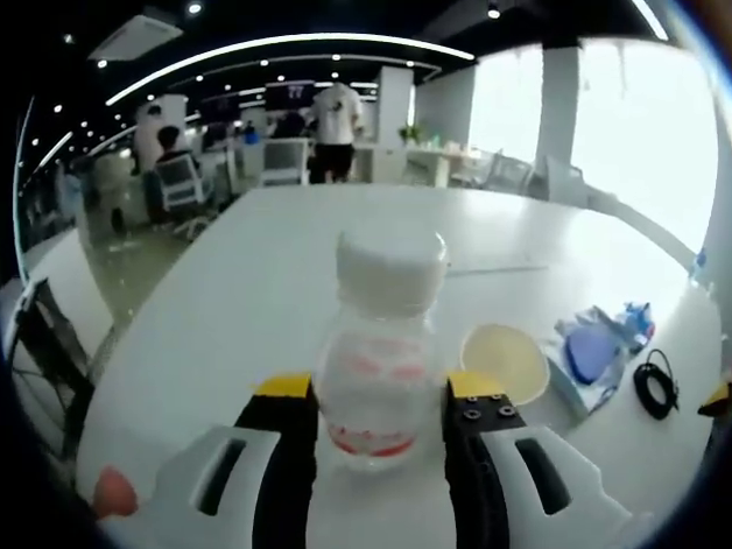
Estimate the distance from the camera to the white table at pixel <227, 311>. [millimeters] Roughly is fine. Tell me briefly. -> It's roughly 285 mm from the lens.
Estimate the distance from the camera to the surface at <502, 124>. [millimeters] Roughly is fine. Tell me briefly. -> It's roughly 2824 mm from the lens.
Estimate the distance from the camera to the surface at <318, 185>. [millimeters] Roughly is fine. Tell me briefly. -> It's roughly 852 mm from the lens.
